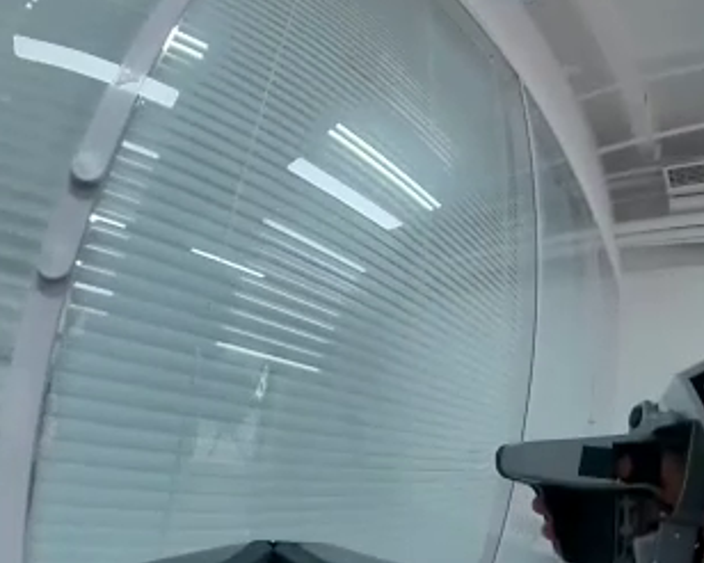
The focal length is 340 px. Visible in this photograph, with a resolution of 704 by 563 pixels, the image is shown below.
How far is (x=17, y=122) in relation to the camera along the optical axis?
232 millimetres

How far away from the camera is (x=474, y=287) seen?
74.1cm

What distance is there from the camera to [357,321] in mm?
494

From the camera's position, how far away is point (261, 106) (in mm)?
442

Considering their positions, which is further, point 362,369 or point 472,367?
point 472,367

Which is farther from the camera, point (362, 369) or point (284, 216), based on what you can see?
point (362, 369)

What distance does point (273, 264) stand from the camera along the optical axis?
41.1cm

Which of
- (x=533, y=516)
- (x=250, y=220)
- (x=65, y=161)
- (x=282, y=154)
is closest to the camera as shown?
(x=65, y=161)

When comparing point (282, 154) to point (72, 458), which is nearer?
point (72, 458)

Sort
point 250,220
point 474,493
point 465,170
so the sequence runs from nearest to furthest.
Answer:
1. point 250,220
2. point 474,493
3. point 465,170

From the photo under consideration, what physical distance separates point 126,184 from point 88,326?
148 millimetres

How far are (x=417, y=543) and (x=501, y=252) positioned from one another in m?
0.671

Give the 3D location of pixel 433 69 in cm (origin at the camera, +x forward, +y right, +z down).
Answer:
(80.1, 19.9, -49.2)

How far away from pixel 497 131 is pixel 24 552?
126.3cm

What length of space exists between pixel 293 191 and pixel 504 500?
34.44 inches

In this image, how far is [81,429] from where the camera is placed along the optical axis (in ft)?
0.745

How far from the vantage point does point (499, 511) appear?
0.750 metres

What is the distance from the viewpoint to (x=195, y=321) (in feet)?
1.083

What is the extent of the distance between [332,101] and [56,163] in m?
0.402

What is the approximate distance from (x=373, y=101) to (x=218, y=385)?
1.763 feet

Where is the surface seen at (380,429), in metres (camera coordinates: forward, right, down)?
(0.498, 0.050, 0.220)

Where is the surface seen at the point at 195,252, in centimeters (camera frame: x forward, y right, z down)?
(34.4, -16.1, -3.6)

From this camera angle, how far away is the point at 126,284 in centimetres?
28.7
